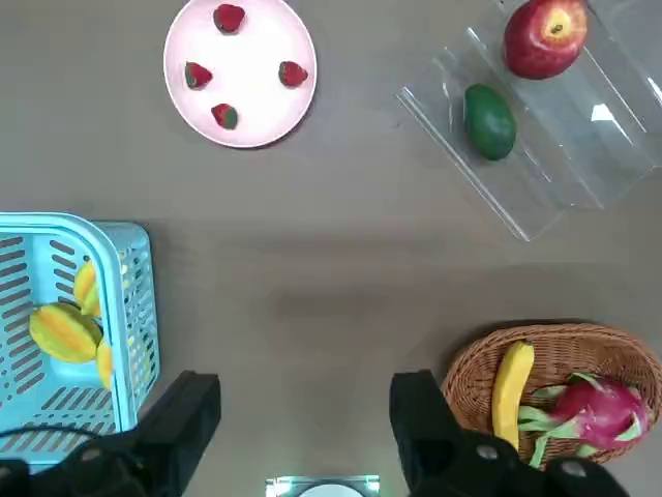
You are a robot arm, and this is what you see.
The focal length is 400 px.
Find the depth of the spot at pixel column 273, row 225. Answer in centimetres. 59.0 centimeters
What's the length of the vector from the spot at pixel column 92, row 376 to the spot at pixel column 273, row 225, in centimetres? 37.6 centimeters
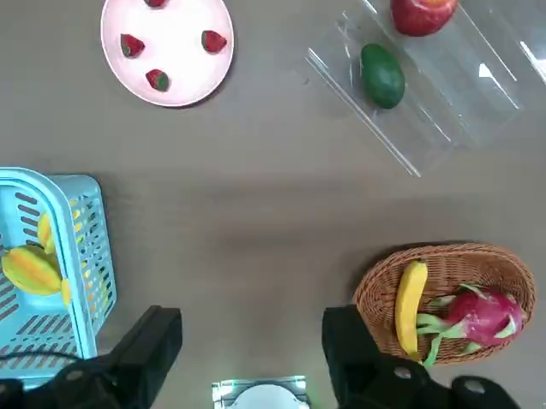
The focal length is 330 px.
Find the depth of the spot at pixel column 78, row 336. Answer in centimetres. 44.8 centimeters
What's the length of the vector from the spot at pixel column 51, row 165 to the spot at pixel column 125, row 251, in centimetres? 19.2 centimeters
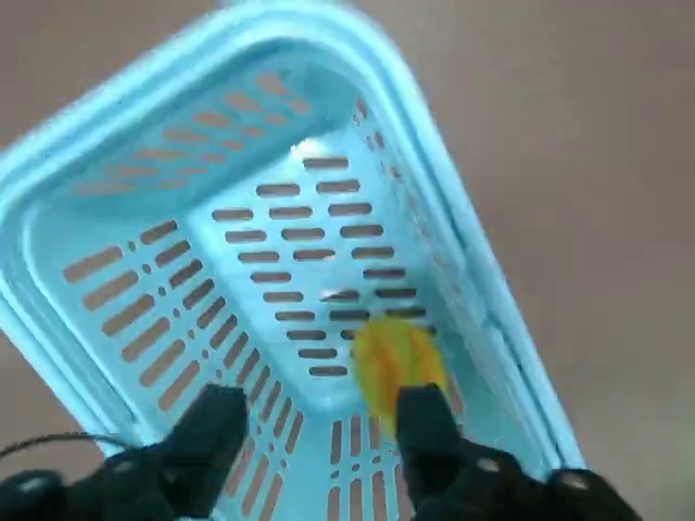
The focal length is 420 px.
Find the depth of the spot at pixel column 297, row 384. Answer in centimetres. 41.4 centimeters
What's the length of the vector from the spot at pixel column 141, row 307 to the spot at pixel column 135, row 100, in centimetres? 15.8 centimeters
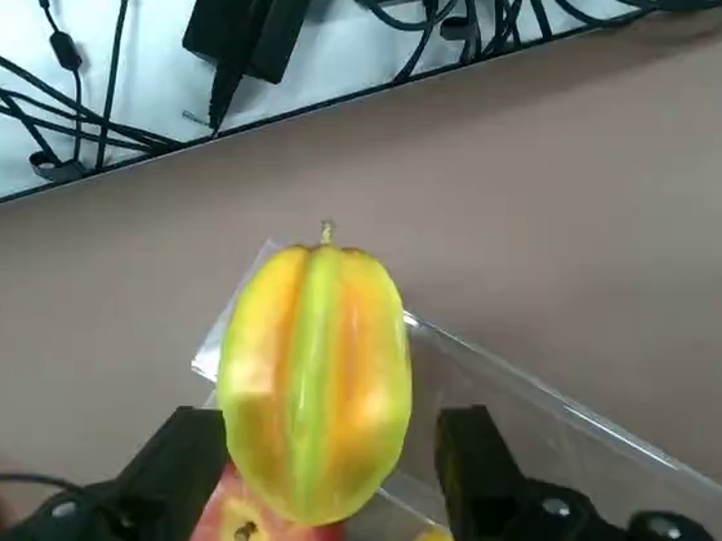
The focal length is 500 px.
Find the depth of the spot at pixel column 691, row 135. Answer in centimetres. 36.9 centimeters
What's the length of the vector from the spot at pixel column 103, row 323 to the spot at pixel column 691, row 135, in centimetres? 47.6 centimeters
